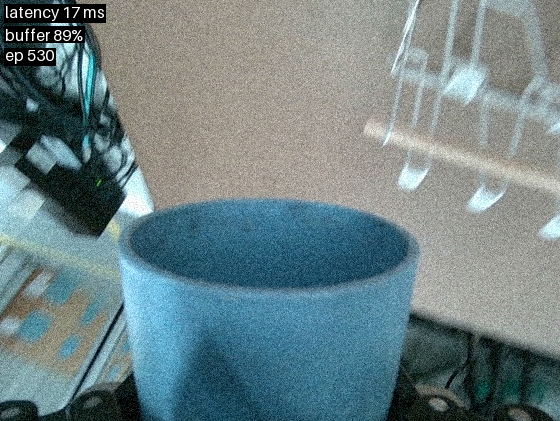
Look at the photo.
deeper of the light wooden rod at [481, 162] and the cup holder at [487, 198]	the cup holder
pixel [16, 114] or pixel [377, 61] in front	pixel [377, 61]
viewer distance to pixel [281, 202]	15.2 cm
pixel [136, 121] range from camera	68.5 cm
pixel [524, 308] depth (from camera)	76.8 cm
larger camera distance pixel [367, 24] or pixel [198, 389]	pixel [367, 24]
